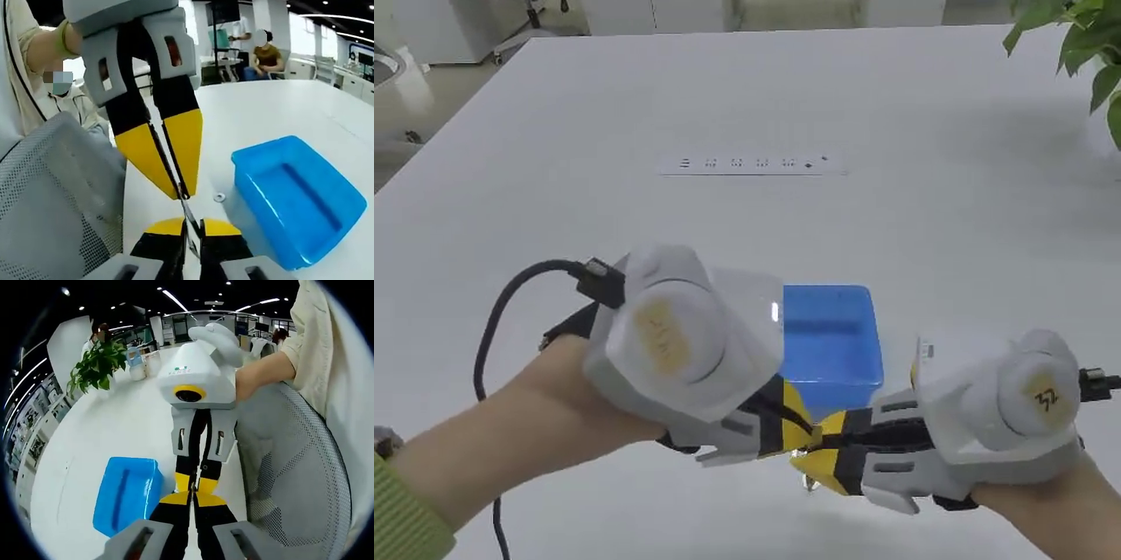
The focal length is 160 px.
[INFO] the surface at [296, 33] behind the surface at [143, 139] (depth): 3.274 m
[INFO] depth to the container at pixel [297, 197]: 0.177 m
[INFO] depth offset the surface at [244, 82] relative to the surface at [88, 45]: 0.655 m
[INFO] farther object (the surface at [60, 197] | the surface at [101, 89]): The surface at [60, 197]
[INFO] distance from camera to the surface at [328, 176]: 0.150 m
